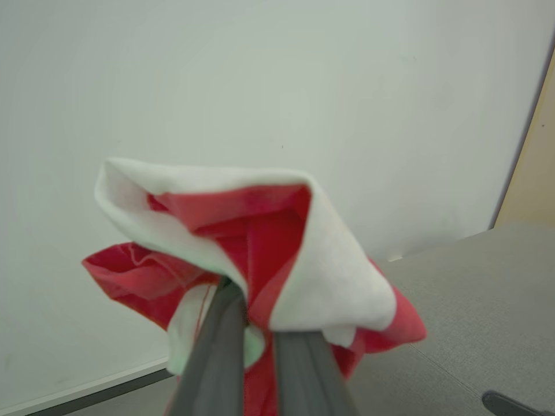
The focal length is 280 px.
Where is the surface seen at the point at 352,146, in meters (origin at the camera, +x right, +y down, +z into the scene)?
(0.210, -0.173, 0.822)

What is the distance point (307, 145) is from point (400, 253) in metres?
0.68

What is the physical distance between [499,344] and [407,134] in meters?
0.67

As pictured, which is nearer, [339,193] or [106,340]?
[106,340]

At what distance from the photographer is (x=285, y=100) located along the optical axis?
2.160 ft

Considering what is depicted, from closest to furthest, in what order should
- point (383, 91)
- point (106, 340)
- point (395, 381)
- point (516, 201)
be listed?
point (395, 381) → point (106, 340) → point (383, 91) → point (516, 201)

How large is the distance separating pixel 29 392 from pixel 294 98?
0.86 m

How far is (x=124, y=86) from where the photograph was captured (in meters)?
0.47

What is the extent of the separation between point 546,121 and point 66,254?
1.72 meters

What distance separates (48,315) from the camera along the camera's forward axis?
0.49 metres

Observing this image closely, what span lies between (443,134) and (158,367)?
1163 mm

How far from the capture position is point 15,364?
0.48 metres

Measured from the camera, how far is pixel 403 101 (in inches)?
34.55

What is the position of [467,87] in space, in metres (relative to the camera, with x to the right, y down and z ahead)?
(0.661, -0.419, 1.033)

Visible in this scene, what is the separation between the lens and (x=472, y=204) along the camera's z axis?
1380 mm

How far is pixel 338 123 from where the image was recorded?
2.522 ft

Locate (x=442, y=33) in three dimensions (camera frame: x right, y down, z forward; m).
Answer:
(0.486, -0.515, 0.873)

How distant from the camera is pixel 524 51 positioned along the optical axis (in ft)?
3.89

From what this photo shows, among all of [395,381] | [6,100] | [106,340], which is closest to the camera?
[6,100]

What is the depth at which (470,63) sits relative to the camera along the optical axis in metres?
0.99

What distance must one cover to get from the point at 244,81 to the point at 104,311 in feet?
1.87

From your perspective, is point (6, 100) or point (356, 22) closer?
point (6, 100)

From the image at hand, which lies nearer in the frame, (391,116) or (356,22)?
(356,22)
